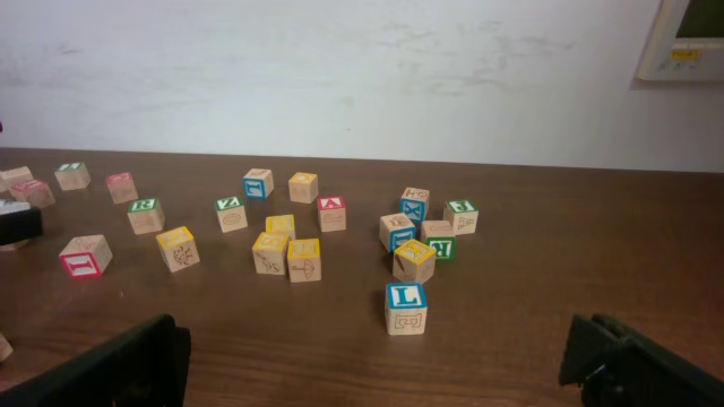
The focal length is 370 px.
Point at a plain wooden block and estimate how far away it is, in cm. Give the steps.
Position in the image: (147, 216)
Opposite edges: (144, 199), (148, 231)
Apparent size = √((148 − 144)² + (231 − 199)²) = 32 px
Physical size ≈ 3.9 cm
Distance = focal length × physical size ÷ apparent size = 370 × 3.9 ÷ 32 = 45.1 cm
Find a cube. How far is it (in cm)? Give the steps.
Position in the image: (302, 254)
Opposite edges: (302, 240), (305, 281)
Apparent size = √((305 − 302)² + (281 − 240)²) = 41 px
Physical size ≈ 4.0 cm
Distance = focal length × physical size ÷ apparent size = 370 × 4.0 ÷ 41 = 36.1 cm
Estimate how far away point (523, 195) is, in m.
0.521
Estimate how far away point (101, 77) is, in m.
0.611
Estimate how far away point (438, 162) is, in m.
0.623
